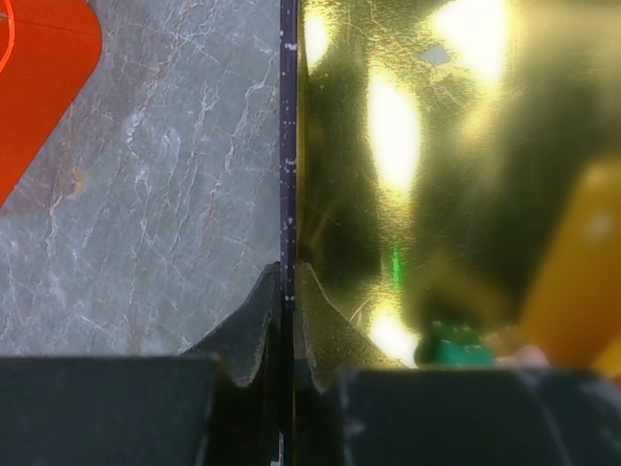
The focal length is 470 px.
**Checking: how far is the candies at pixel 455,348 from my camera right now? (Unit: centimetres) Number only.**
18.9

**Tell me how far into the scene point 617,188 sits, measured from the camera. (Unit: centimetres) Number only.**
16.7

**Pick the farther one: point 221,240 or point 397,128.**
point 221,240

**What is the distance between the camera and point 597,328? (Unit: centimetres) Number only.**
18.1

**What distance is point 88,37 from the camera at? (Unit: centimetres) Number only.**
24.2

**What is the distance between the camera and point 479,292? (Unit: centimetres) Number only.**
18.6

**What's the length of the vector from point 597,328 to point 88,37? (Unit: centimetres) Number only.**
27.3

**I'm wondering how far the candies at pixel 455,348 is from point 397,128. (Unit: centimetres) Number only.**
8.9

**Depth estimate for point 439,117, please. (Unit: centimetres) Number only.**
17.3

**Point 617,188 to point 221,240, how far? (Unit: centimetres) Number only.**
17.5

